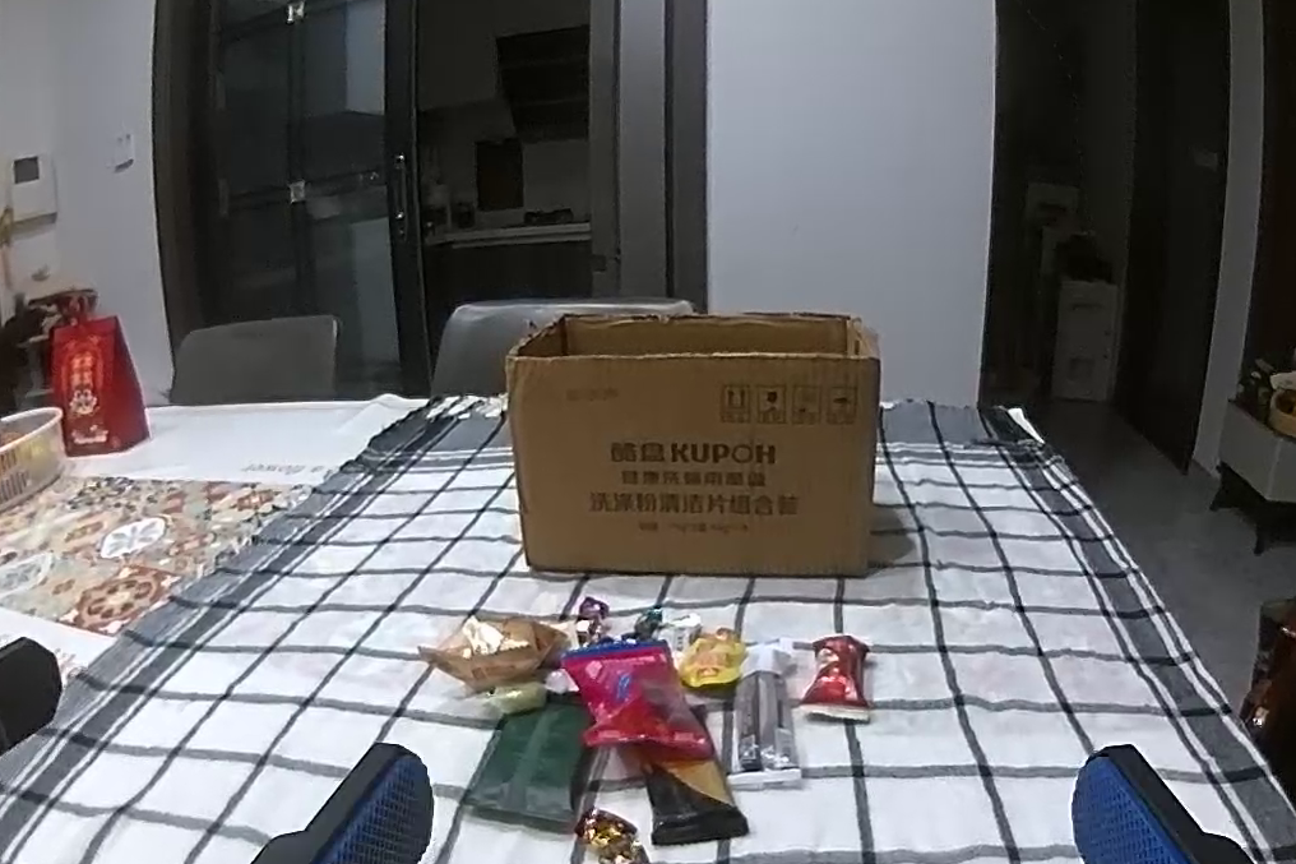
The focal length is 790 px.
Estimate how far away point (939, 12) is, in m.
1.331
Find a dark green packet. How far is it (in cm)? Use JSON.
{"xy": [532, 774], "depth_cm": 33.3}
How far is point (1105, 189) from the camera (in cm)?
330.9
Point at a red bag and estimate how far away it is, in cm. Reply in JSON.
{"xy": [100, 400], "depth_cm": 78.2}
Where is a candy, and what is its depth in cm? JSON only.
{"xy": [610, 837], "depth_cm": 30.0}
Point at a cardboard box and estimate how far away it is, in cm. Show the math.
Position in the image: (694, 446)
Opposite edges: (513, 445), (875, 445)
Span in the image = 875 - 513 = 362 px
Actual span: about 22.9 cm
Depth = focal length * actual span / span in the image = 790 * 22.9 / 362 = 50.0 cm
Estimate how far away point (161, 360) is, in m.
1.786
